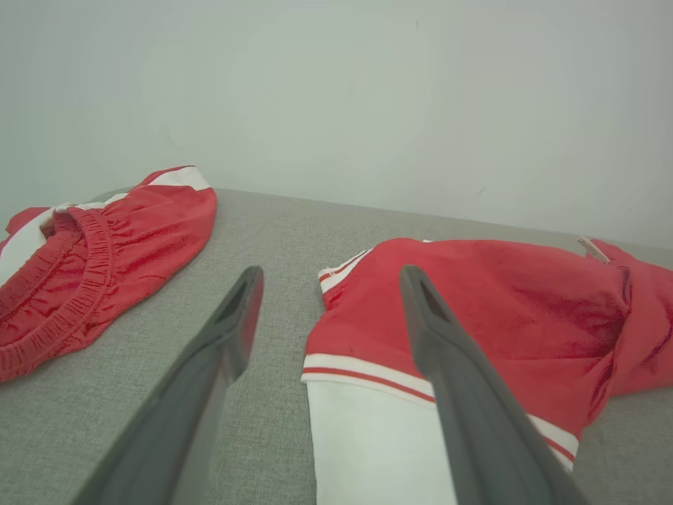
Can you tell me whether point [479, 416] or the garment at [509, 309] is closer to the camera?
Point [479, 416]
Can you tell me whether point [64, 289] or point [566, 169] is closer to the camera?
Point [64, 289]
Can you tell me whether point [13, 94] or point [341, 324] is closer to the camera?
Point [341, 324]
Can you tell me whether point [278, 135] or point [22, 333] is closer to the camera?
Point [22, 333]
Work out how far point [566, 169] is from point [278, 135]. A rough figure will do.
52 cm
